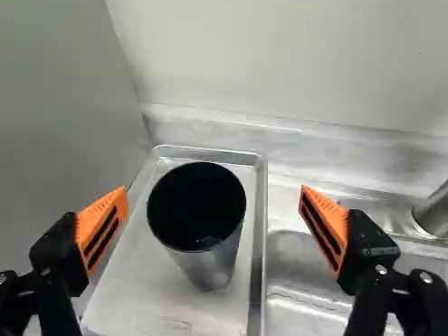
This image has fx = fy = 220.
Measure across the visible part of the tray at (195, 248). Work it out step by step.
Physical size: about 22.0 cm
Edges: (116, 247), (263, 250)
Size in the image = sqrt((263 - 116)^2 + (250 - 247)^2) = 147 px
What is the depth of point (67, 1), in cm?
21.4
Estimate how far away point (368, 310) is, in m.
0.087
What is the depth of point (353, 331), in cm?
8.1
